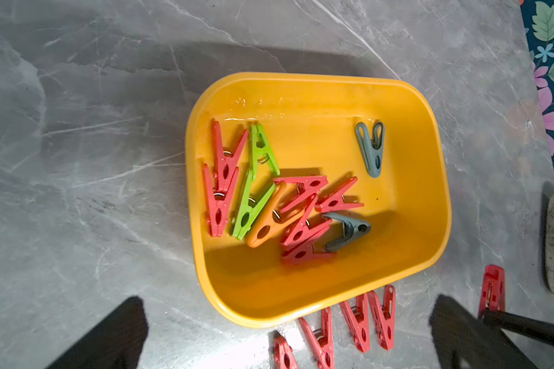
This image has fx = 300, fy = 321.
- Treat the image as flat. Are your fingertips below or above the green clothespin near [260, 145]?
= below
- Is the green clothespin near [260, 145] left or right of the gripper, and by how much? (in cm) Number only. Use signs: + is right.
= -3.2
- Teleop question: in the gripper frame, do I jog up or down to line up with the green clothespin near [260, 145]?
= down
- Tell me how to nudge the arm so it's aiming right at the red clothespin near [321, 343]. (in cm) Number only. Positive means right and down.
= 2.5, 18.5
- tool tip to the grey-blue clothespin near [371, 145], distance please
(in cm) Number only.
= 24.3
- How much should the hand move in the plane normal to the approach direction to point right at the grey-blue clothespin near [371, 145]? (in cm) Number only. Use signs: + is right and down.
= 8.3, 5.7
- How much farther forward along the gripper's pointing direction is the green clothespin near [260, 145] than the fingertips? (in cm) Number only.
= 18.2
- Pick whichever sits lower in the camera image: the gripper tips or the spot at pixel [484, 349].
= the spot at pixel [484, 349]
